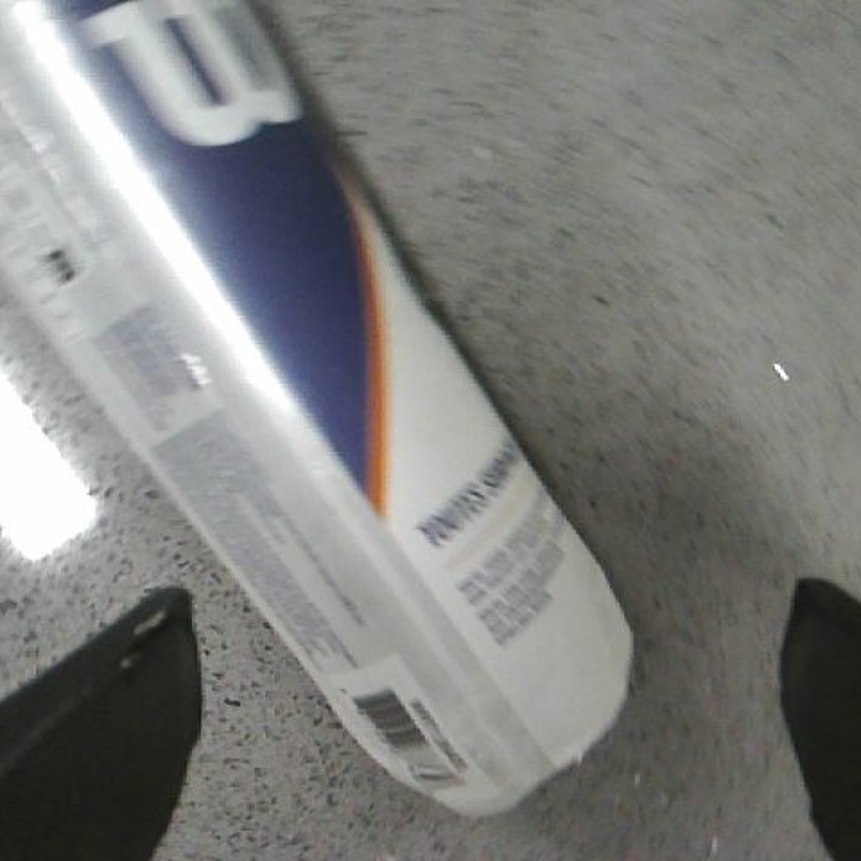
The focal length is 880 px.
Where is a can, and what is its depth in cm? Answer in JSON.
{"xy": [133, 165], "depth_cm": 16.8}
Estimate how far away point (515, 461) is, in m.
0.204
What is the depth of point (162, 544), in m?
0.240
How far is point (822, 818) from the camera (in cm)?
10.7
